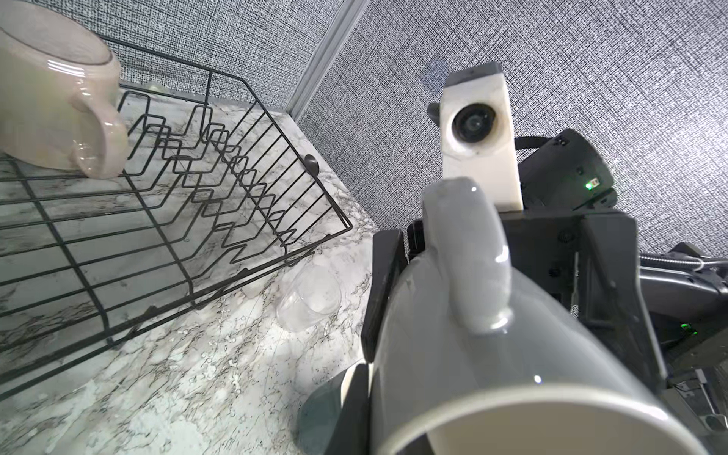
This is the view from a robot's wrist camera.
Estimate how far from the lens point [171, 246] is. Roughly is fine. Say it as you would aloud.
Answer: Three hundred twenty-one millimetres
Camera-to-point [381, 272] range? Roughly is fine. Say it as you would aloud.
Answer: One hundred fifty-three millimetres
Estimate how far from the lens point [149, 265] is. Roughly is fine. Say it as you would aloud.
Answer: Two hundred ninety-four millimetres
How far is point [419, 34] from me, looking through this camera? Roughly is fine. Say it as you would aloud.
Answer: Six hundred seventeen millimetres
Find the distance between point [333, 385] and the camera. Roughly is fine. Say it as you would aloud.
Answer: Two hundred seventy-four millimetres
